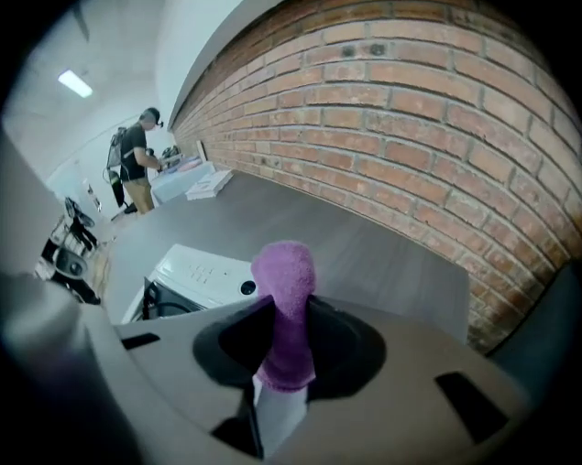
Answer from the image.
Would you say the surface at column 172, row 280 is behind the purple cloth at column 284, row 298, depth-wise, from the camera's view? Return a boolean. True
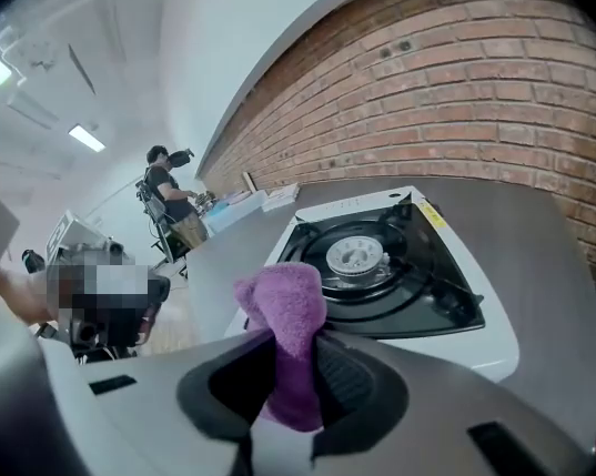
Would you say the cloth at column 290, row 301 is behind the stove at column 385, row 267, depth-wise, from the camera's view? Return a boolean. False
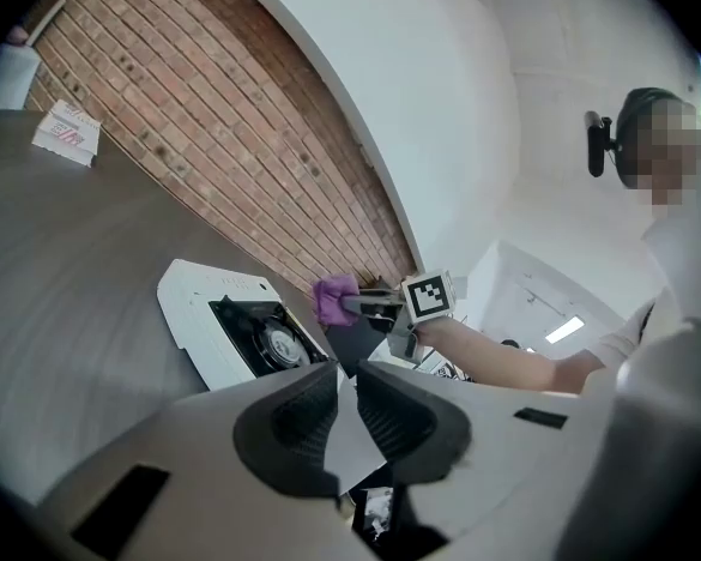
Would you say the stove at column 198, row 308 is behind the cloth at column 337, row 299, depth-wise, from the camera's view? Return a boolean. False
